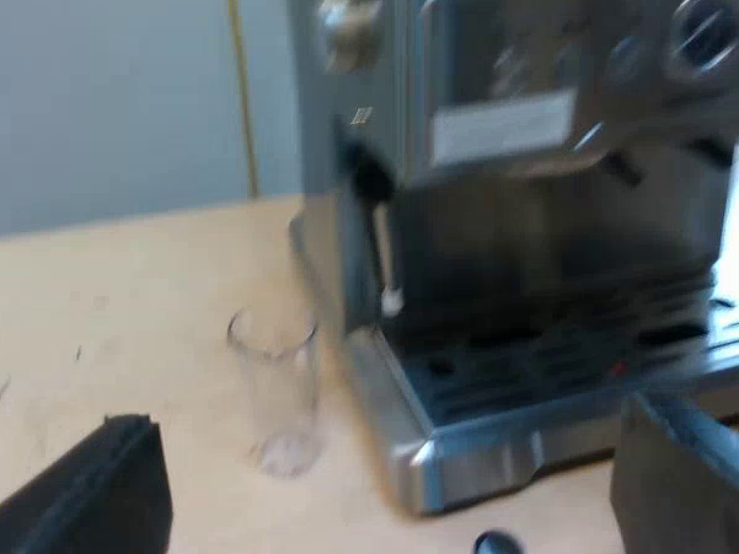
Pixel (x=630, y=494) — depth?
The depth is 11.5 cm.
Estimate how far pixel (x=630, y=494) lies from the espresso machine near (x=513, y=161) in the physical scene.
About 26.0 cm apart.
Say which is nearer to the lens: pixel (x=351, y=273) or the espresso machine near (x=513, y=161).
That's the espresso machine near (x=513, y=161).
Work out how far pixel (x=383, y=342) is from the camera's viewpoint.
That's 51.3 cm.
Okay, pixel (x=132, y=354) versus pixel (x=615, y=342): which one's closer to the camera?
Pixel (x=615, y=342) sits closer.
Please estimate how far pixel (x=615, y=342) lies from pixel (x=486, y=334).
Around 8.7 cm.
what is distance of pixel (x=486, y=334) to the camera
It's 51.9 cm away.
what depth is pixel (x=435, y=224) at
The camera is 50.0 cm from pixel (x=435, y=224).
